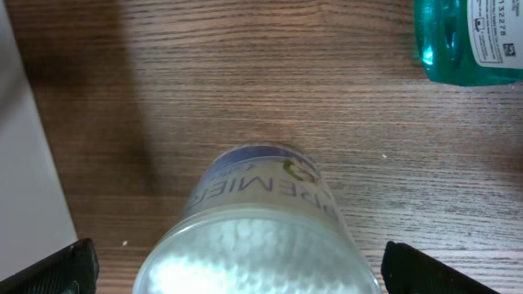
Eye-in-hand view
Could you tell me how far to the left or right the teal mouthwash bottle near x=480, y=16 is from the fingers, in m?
Right: 0.07 m

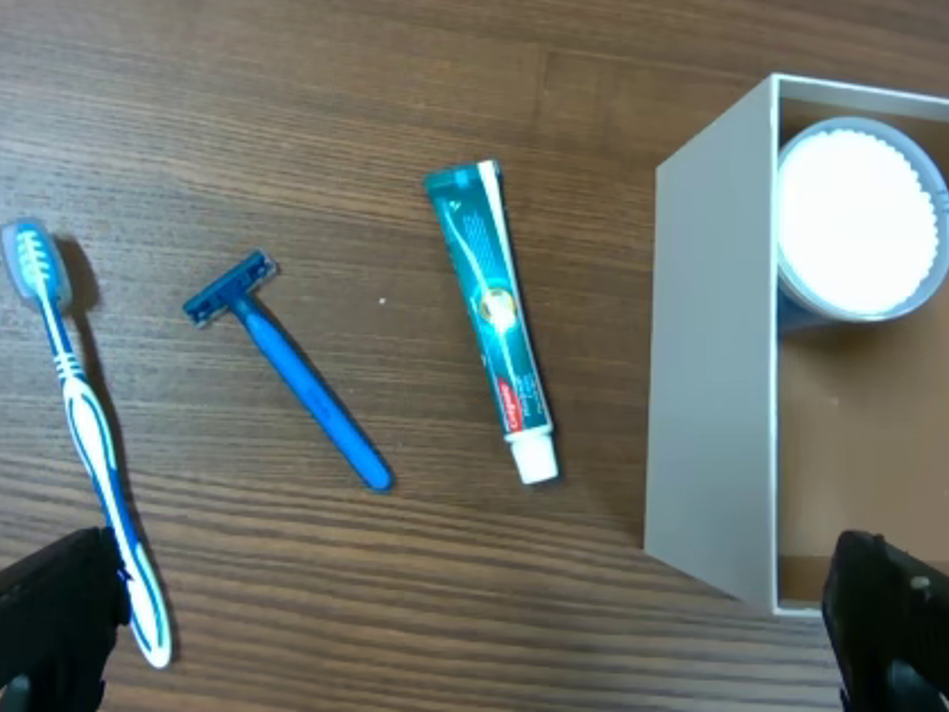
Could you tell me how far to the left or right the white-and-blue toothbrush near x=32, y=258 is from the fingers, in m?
Left: 0.17 m

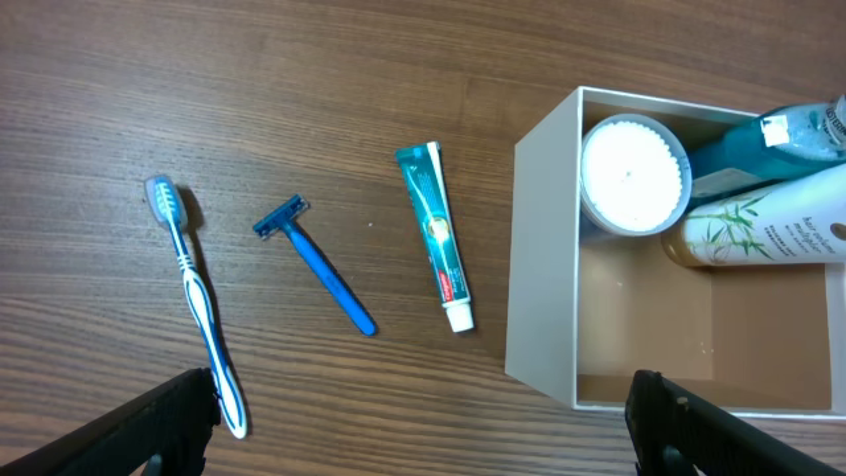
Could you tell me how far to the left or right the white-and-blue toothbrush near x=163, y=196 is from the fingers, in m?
Left: 0.17 m

